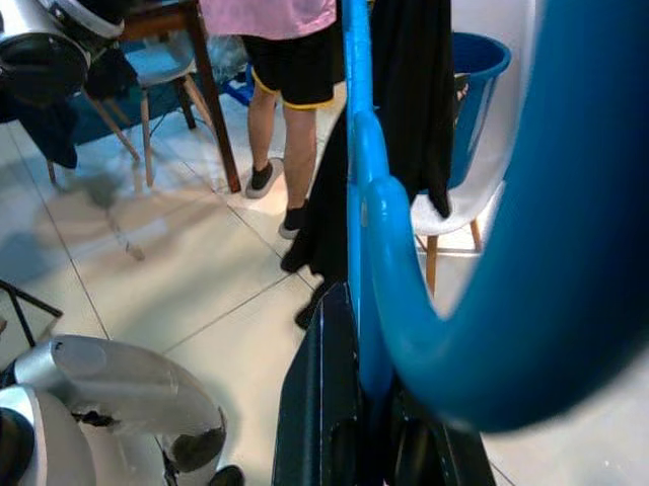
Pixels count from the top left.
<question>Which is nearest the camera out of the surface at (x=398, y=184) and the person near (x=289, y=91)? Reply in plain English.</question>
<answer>Between the person near (x=289, y=91) and the surface at (x=398, y=184), the nearer to the camera turns out to be the surface at (x=398, y=184).</answer>
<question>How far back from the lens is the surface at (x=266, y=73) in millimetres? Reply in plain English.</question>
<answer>From the viewpoint of this photo, the surface at (x=266, y=73) is 986 millimetres away.</answer>
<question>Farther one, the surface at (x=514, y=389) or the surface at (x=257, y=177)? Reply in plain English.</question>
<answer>Between the surface at (x=514, y=389) and the surface at (x=257, y=177), the one lying at greater depth is the surface at (x=257, y=177).</answer>
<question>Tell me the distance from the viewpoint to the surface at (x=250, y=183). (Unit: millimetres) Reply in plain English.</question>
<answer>The camera sees the surface at (x=250, y=183) at a depth of 1344 millimetres.</answer>
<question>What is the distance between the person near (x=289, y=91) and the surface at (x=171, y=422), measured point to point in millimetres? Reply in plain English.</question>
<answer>In the real scene, the person near (x=289, y=91) and the surface at (x=171, y=422) are separated by 749 millimetres, point to point.</answer>
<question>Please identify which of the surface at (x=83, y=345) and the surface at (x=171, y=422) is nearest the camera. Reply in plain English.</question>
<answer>When the surface at (x=83, y=345) and the surface at (x=171, y=422) are compared by distance to the camera, the closer is the surface at (x=83, y=345).</answer>
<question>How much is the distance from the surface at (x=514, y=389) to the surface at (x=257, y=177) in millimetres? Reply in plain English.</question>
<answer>The surface at (x=514, y=389) and the surface at (x=257, y=177) are 1314 millimetres apart.</answer>
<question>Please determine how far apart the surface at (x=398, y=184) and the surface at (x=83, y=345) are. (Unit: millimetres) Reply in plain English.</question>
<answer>Between the surface at (x=398, y=184) and the surface at (x=83, y=345), the distance is 458 millimetres.</answer>
